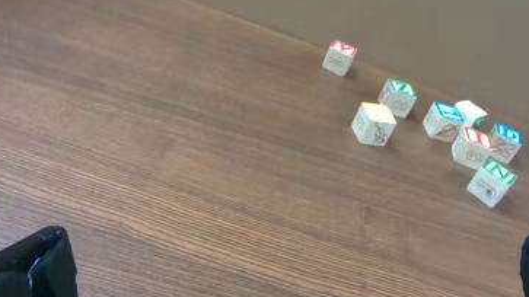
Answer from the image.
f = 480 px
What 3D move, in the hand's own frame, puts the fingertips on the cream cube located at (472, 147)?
Move the gripper 17.0cm right, 20.0cm down and 33.8cm forward.
